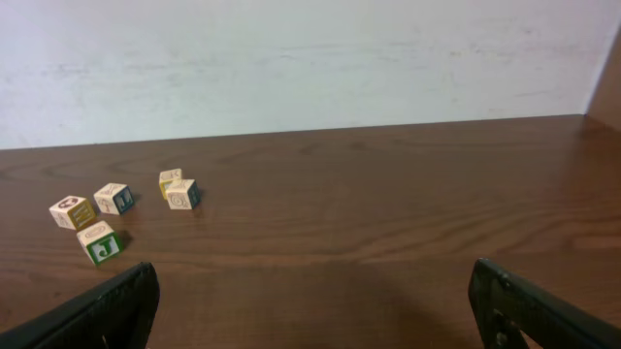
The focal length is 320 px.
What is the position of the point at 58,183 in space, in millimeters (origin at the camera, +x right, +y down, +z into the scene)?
(-391, 16, 490)

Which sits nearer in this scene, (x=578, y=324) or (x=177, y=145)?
(x=578, y=324)

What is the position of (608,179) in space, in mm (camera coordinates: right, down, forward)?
(413, 9, 428)

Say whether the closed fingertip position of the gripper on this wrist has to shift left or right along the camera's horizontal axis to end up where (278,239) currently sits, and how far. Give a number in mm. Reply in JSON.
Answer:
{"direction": "left", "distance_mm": 32}

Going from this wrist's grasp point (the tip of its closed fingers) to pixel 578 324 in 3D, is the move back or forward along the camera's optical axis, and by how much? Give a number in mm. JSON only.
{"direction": "back", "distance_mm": 35}

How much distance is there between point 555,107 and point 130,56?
790 mm

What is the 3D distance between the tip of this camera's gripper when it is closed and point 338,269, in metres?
0.232

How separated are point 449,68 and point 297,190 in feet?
1.185

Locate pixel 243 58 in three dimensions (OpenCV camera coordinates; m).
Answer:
(-0.111, -0.197, 0.538)

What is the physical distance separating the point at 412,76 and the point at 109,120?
57.0 cm

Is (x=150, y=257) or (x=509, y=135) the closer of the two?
(x=150, y=257)

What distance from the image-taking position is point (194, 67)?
544 mm

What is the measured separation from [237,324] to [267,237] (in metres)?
0.108

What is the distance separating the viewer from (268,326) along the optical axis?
0.875 ft

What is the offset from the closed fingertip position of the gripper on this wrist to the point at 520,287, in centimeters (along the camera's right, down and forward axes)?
(5.1, -0.8, -2.1)

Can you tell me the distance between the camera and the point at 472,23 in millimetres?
520

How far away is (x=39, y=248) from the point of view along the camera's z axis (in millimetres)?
364

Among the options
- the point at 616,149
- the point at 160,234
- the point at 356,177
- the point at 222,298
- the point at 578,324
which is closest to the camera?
the point at 578,324

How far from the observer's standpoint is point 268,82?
56.1 centimetres

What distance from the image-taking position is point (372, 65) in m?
0.550

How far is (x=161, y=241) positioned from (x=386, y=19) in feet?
1.543

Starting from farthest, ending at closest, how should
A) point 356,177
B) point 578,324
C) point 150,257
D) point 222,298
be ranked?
point 356,177 → point 150,257 → point 222,298 → point 578,324

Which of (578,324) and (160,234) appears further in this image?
(160,234)

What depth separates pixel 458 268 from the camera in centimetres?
31.0

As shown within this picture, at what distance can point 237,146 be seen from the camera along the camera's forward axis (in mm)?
572

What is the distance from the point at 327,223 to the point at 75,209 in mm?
308

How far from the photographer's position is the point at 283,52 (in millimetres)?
535
